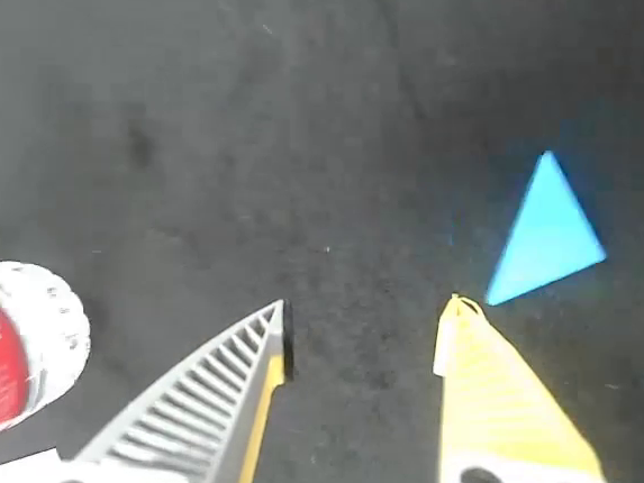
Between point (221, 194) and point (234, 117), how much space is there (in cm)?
2.6

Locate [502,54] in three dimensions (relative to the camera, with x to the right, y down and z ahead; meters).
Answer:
(0.050, -0.052, 0.144)

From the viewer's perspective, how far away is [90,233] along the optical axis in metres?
0.19

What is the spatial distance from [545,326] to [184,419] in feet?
0.38

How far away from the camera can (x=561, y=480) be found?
0.239 ft

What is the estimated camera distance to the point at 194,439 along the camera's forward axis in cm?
8.4

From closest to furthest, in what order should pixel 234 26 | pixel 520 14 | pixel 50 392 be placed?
pixel 520 14 < pixel 234 26 < pixel 50 392

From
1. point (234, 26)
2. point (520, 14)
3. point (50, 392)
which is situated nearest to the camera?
point (520, 14)

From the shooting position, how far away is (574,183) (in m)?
0.15

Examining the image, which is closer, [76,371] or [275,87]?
[275,87]

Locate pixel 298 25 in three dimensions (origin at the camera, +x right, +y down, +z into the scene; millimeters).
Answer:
(-7, -66, 156)

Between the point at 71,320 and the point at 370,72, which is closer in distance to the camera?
the point at 370,72

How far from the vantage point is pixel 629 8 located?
134mm

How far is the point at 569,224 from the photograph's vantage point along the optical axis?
14.9cm

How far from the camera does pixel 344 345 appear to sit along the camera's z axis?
0.17 m

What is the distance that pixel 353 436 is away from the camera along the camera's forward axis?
0.597 ft

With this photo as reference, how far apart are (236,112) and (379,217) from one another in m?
0.06

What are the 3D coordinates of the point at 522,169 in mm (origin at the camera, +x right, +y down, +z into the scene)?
(58, -21, 149)

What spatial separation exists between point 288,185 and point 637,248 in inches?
4.12

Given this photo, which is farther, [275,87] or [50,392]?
[50,392]

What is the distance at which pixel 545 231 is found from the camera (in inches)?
5.96

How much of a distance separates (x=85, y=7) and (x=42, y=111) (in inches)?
1.61

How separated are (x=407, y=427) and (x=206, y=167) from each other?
0.11 meters
